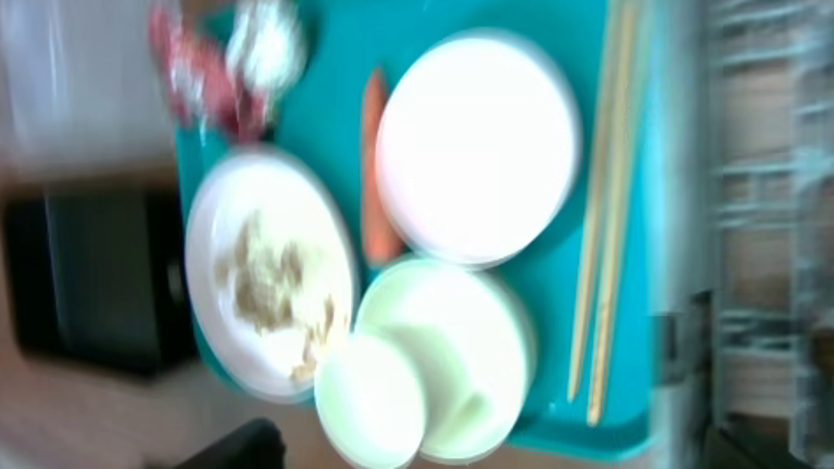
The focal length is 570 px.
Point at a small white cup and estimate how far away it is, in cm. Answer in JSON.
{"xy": [367, 403], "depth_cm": 30.9}
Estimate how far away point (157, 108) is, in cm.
51.8
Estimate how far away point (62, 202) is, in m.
0.61
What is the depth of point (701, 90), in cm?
24.0
